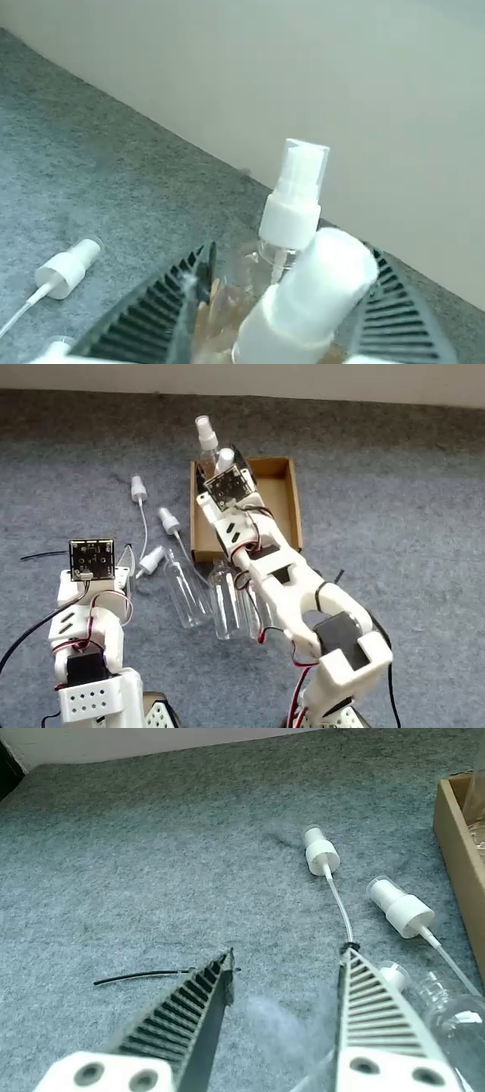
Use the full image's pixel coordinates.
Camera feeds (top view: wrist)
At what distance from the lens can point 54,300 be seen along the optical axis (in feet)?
0.736

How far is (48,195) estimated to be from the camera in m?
0.295

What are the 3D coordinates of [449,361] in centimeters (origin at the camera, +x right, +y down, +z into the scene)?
(4.1, 3.6, 7.4)

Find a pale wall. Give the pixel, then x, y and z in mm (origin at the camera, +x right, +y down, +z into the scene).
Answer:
(310, 54), at (60, -112, 328)

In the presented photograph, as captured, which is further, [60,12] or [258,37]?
[60,12]

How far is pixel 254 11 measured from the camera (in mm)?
343

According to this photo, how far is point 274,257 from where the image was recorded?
0.473 feet

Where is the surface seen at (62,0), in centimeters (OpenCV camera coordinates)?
(-22.1, -22.3, 46.5)

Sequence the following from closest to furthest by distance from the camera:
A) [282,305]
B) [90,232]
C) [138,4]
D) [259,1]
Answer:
[282,305] < [90,232] < [259,1] < [138,4]

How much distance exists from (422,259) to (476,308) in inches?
2.29

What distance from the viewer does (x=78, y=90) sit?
1.503 ft

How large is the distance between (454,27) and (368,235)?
0.188m

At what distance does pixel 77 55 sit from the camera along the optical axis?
48.1cm

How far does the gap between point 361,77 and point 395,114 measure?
4.2 centimetres

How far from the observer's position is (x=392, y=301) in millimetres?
92

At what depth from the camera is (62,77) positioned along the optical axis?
47.8 centimetres

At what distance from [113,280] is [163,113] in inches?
9.44

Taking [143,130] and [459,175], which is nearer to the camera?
[459,175]
